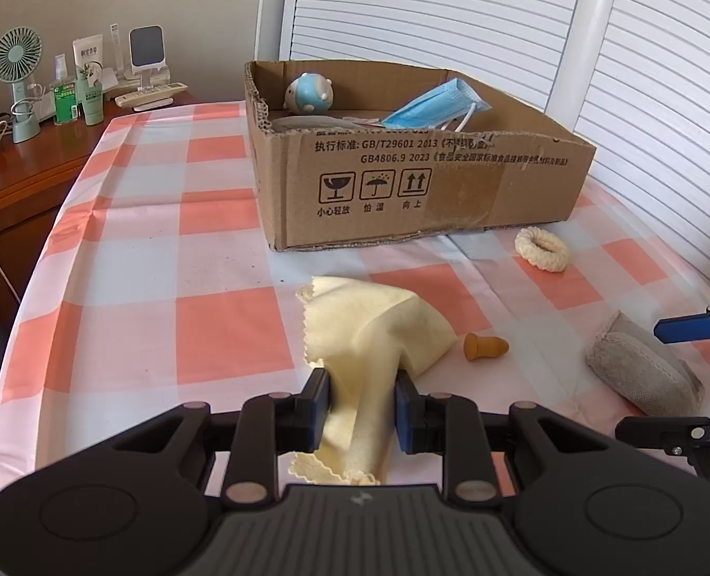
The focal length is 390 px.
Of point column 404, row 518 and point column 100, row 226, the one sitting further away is point column 100, row 226.
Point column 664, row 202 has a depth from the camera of 39.4 centimeters.
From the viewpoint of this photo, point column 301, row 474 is 12.5 centimeters away.
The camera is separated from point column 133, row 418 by 14.1 centimeters.
